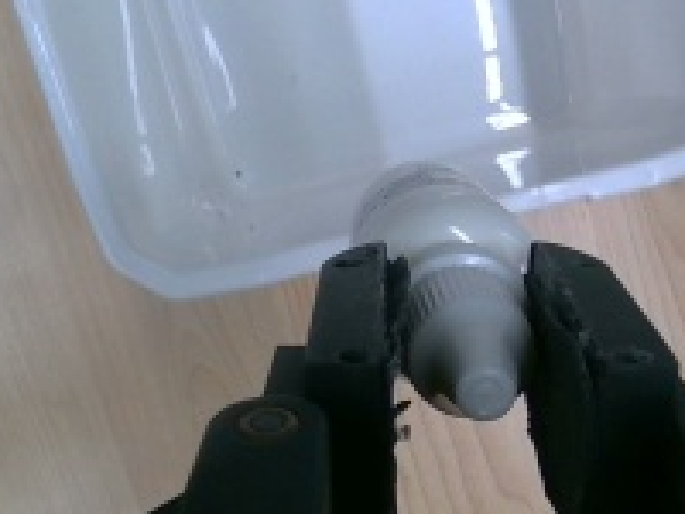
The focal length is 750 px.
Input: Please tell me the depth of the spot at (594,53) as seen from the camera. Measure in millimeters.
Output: 293 mm, roughly.
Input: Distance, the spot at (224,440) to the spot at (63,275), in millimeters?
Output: About 276 mm.
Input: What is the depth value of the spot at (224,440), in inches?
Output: Maybe 2.8 in.
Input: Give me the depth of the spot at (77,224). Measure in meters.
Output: Estimated at 0.320 m.
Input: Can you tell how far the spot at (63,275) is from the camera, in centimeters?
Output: That's 32.4 cm.
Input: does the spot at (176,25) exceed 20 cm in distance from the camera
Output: Yes
